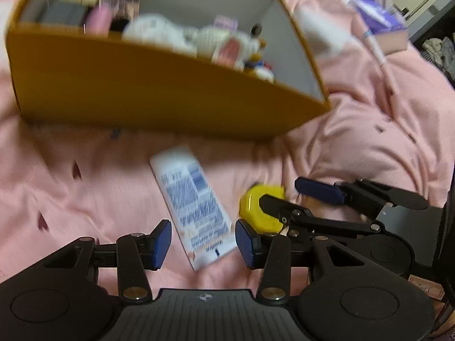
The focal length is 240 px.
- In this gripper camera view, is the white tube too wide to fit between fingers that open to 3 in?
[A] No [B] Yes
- A
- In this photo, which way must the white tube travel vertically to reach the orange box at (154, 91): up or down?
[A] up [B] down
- A
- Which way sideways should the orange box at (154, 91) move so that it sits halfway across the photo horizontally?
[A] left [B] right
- B
